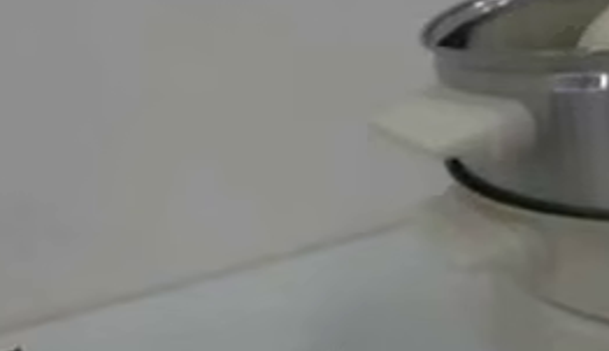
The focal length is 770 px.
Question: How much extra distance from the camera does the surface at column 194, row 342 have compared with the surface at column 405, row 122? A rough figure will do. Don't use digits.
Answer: nine inches

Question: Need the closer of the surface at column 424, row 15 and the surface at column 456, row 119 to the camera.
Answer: the surface at column 456, row 119

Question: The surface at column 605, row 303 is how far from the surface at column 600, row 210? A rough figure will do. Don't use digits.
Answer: two inches

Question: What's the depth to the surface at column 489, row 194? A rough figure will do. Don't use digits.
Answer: sixteen inches

